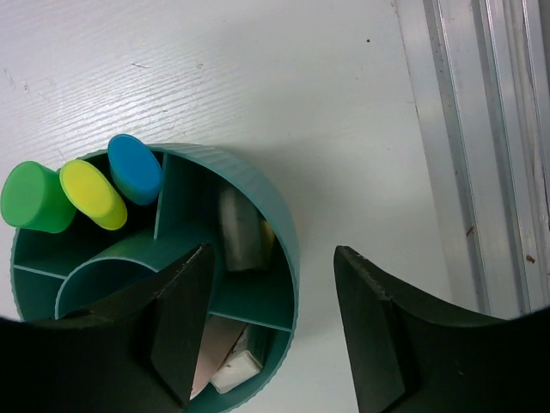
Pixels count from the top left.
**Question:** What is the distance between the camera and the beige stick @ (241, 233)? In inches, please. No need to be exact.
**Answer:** About 8in

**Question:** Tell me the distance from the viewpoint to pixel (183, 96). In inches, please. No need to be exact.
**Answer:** About 9in

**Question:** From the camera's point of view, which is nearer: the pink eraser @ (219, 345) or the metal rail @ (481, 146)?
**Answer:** The pink eraser

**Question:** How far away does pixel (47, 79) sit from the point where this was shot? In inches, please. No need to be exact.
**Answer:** About 10in

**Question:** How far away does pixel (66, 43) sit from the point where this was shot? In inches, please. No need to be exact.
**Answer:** About 9in

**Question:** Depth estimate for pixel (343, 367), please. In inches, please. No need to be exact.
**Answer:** About 11in

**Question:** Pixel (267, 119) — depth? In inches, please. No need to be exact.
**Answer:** About 9in

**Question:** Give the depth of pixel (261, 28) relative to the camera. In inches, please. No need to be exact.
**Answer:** About 9in

